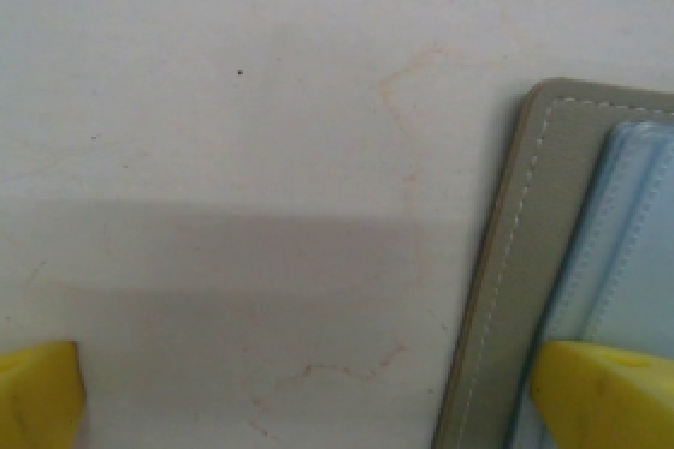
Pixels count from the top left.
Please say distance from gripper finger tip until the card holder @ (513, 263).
44 mm
